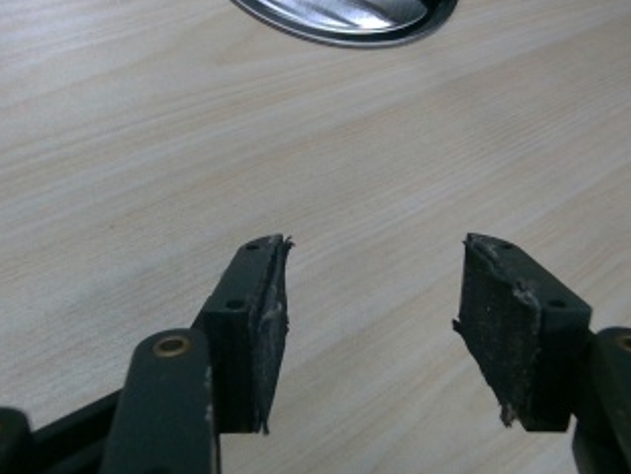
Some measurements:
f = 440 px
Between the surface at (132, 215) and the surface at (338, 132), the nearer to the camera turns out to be the surface at (132, 215).
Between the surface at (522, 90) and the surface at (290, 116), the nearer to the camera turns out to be the surface at (290, 116).
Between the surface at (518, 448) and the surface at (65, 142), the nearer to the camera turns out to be the surface at (518, 448).
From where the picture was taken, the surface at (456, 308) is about 6.6 inches away.
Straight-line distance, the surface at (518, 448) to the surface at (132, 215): 6.3 inches.
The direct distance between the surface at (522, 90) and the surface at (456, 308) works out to 5.3 inches.
